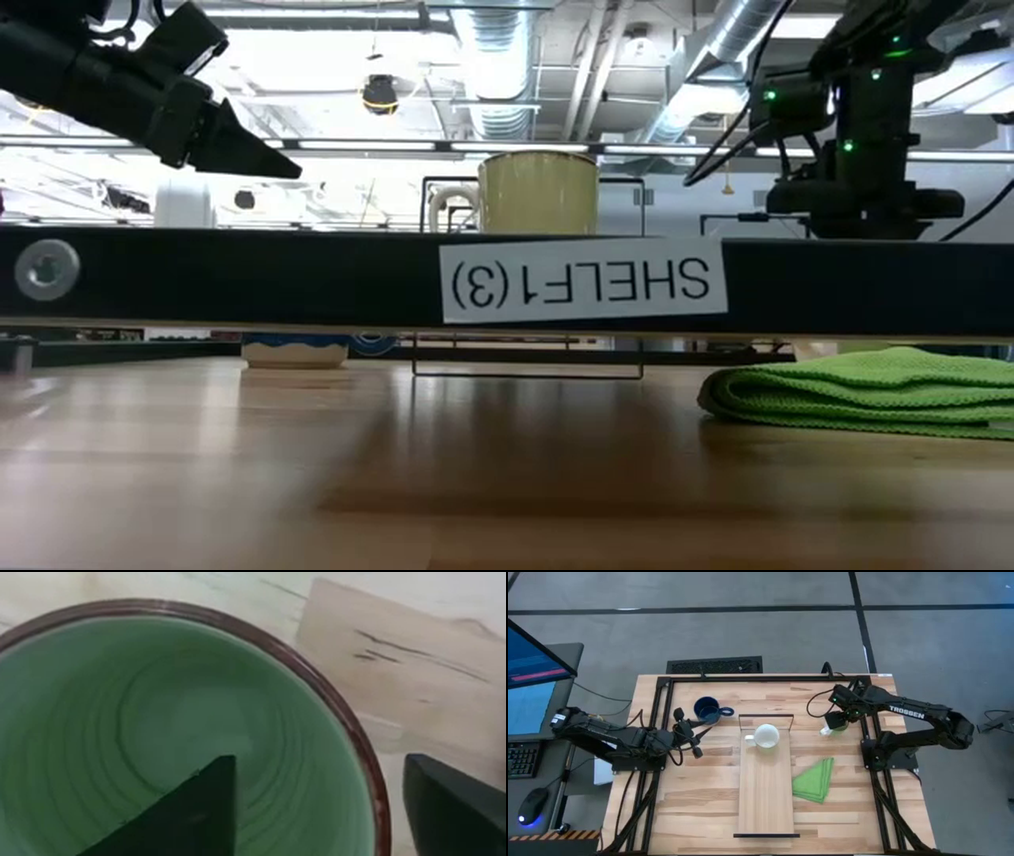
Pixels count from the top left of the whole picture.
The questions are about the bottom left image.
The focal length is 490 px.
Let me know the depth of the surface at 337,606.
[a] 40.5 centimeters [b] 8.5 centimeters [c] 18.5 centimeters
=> c
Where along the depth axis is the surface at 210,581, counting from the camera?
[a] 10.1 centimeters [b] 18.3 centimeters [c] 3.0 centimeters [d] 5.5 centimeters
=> b
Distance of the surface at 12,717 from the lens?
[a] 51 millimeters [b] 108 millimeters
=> b
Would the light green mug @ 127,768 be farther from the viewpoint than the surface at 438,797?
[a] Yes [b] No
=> a
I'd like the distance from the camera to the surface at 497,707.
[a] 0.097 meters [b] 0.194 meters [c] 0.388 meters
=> b
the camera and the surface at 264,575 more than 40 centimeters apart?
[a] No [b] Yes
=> a
